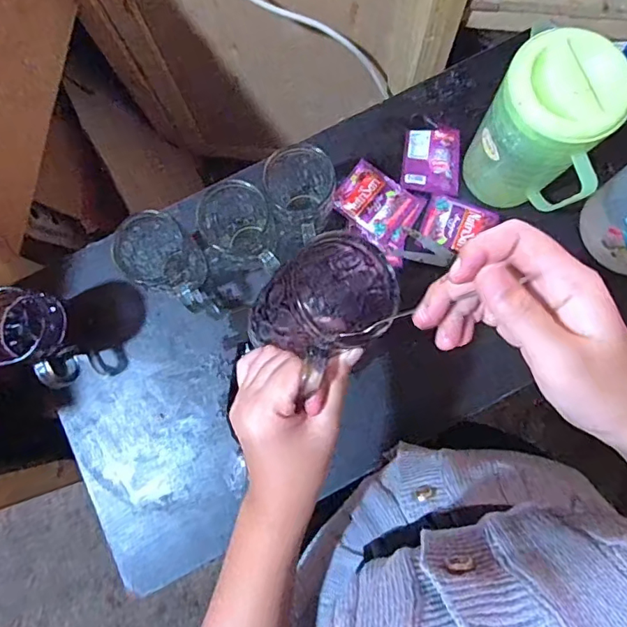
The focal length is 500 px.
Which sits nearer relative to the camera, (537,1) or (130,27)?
(537,1)

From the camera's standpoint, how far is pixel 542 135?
17.19 inches

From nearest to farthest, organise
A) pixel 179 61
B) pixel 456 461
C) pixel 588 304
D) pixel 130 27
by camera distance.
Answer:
pixel 588 304 → pixel 456 461 → pixel 130 27 → pixel 179 61

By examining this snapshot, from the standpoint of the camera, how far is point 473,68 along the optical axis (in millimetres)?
625

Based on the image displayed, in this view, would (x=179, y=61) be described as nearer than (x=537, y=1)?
No

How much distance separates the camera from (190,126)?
1.111 m

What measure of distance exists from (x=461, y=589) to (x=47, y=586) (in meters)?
1.315

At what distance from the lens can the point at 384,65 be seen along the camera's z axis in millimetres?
853

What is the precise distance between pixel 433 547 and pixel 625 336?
146 mm

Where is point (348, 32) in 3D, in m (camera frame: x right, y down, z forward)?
(0.058, -0.474, 0.797)

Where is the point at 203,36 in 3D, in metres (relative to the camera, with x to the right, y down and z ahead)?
(-0.194, -0.493, 0.844)

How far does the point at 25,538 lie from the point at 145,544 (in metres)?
0.867

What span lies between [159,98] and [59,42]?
0.965 ft

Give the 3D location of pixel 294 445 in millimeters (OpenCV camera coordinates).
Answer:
(-12, 81, 332)

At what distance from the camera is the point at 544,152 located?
465 millimetres

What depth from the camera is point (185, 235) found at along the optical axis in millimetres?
593

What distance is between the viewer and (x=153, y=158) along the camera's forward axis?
1.116 meters

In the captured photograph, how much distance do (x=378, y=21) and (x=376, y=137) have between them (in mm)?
278

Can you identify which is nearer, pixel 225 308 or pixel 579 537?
pixel 579 537

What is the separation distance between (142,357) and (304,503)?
349 mm

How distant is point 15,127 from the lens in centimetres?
63.3

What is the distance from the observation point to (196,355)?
2.009 feet

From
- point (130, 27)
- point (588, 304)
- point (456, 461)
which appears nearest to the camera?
point (588, 304)
